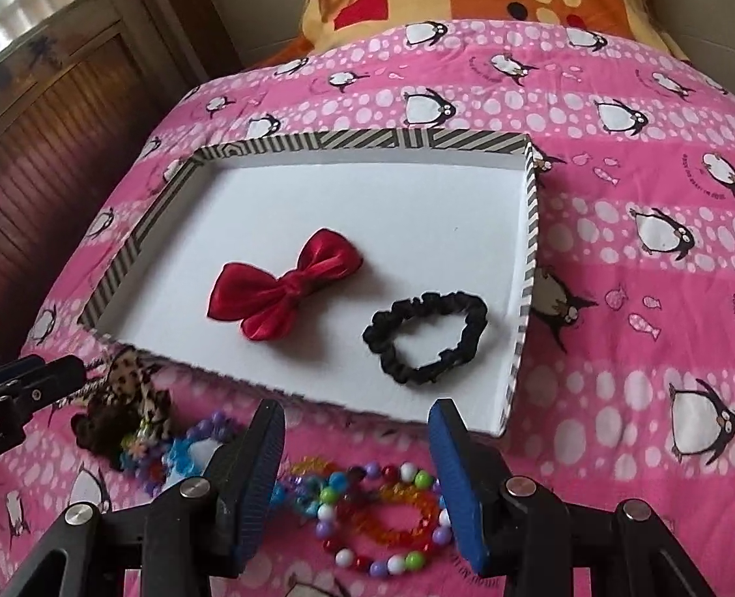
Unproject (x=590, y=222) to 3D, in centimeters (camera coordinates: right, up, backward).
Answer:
(16.5, 5.6, -26.0)

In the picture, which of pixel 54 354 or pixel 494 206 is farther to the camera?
pixel 54 354

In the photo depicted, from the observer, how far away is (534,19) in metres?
0.385

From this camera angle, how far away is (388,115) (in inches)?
14.93

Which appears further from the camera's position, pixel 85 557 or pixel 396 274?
pixel 396 274

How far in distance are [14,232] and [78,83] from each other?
272mm

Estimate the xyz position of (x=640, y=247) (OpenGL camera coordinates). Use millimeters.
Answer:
(196, 37, -239)

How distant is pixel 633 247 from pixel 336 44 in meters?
0.470

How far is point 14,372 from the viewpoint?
16.6 cm

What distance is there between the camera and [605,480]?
167mm

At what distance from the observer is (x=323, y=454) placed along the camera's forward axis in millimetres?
213

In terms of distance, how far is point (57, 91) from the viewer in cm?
43.2

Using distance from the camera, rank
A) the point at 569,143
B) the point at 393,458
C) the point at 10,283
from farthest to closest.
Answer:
the point at 10,283, the point at 569,143, the point at 393,458

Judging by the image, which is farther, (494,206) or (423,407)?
(494,206)

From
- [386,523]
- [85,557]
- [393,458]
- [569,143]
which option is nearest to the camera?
[85,557]

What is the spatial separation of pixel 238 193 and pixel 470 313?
0.867ft

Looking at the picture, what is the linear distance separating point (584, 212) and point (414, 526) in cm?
24.4

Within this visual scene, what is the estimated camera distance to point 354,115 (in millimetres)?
392

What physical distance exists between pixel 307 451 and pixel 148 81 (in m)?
0.751

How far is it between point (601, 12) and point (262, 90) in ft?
1.566

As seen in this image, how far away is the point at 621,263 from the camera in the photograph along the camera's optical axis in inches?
9.25

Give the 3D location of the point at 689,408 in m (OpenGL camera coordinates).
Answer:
(0.189, -0.062, -0.172)

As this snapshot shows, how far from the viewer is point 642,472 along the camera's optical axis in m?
0.163
